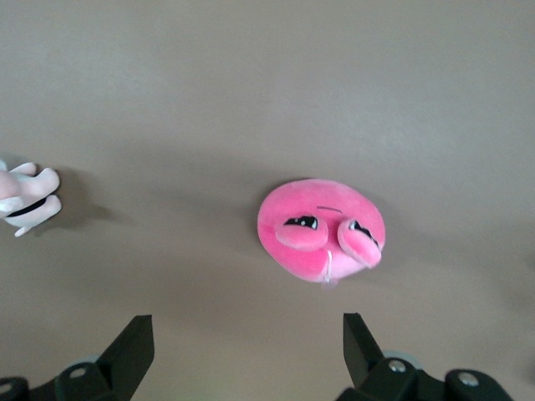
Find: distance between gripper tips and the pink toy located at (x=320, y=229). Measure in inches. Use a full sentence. The gap from the gripper tips to the pink toy located at (x=320, y=229) is around 8.8 inches.
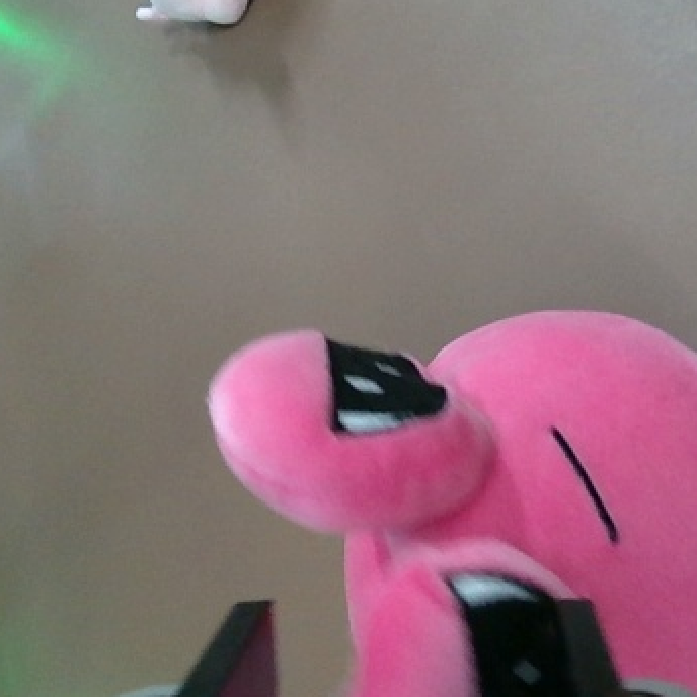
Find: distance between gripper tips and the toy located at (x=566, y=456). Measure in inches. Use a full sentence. The gap from the gripper tips to the toy located at (x=566, y=456) is around 2.5 inches.
